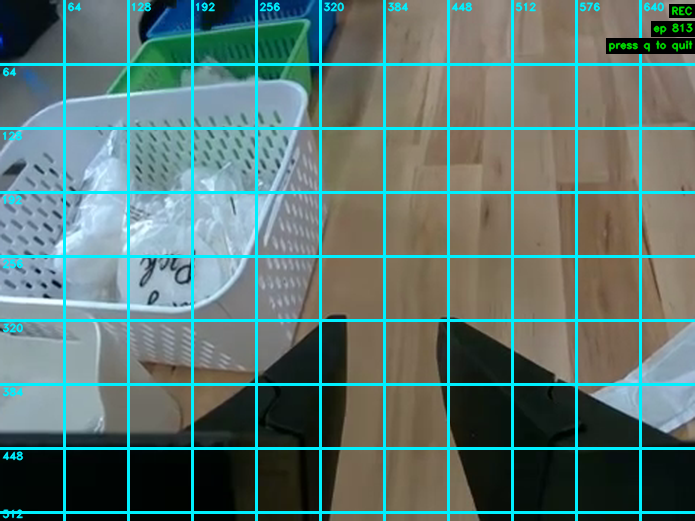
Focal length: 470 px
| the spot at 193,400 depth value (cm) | 25.2 |
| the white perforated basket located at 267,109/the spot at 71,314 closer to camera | spot at 71,314 |
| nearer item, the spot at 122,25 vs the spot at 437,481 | spot at 437,481 |
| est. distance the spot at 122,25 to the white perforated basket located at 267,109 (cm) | 319.8 |
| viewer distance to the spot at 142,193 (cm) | 26.6 |
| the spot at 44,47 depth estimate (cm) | 292.2 |
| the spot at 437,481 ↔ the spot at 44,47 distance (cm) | 362.7 |
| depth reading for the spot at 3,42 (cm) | 286.8 |
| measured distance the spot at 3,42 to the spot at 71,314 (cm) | 358.8 |
